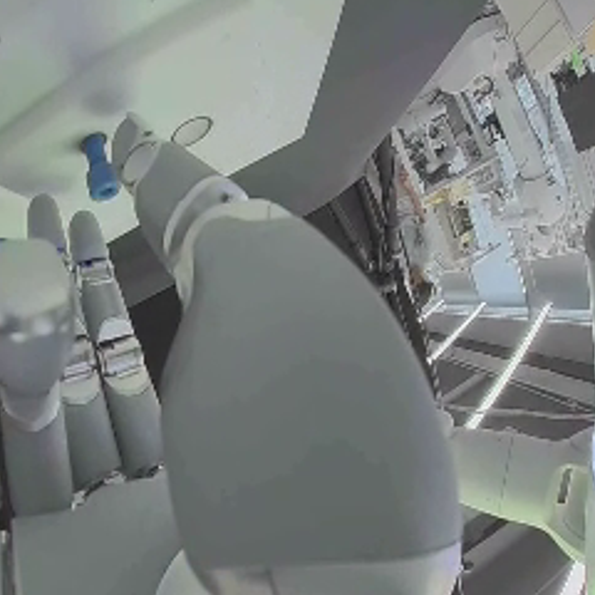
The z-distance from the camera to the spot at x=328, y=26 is fourteen centimetres.
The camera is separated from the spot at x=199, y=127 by sixteen centimetres.
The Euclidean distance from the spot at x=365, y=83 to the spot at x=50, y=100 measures twenty-two centimetres.
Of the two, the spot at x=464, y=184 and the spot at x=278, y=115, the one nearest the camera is the spot at x=278, y=115.
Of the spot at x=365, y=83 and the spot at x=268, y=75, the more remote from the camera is the spot at x=365, y=83.
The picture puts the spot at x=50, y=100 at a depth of eight centimetres.
